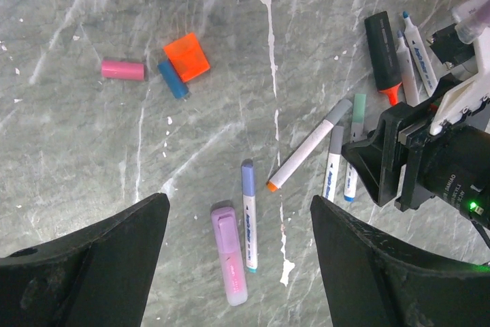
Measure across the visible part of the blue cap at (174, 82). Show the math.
Real size ~ 3.2 cm
Opposite edges: (162, 60), (183, 97)
Size in the image = sqrt((183 - 162)**2 + (97 - 60)**2) = 43 px
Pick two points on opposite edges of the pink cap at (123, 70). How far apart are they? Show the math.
Real size ~ 3.0 cm
Opposite edges: (101, 68), (143, 72)
Size in the image = sqrt((143 - 101)**2 + (72 - 68)**2) = 42 px
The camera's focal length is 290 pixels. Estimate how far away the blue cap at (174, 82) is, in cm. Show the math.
Distance from the camera = focal length * real size / size in the image = 290 * 3.2 / 43 = 21.6 cm
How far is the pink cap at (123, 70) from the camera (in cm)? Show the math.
Distance from the camera = focal length * real size / size in the image = 290 * 3.0 / 42 = 20.7 cm
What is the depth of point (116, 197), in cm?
25.7
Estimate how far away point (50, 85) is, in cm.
21.6
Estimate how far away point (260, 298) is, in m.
0.350
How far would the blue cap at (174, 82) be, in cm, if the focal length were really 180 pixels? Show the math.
Distance from the camera = focal length * real size / size in the image = 180 * 3.2 / 43 = 13.4 cm
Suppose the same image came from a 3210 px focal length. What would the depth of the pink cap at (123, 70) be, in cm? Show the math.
Distance from the camera = focal length * real size / size in the image = 3210 * 3.0 / 42 = 229.3 cm
